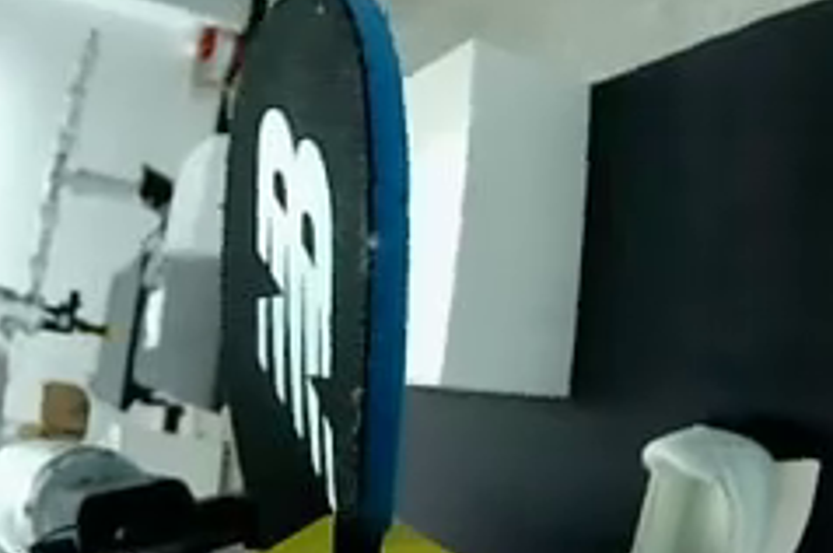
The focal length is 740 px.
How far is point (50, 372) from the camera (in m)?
4.30
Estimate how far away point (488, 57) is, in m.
0.64
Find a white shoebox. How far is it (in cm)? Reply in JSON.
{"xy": [502, 124], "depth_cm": 63.5}
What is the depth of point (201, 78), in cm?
499.2
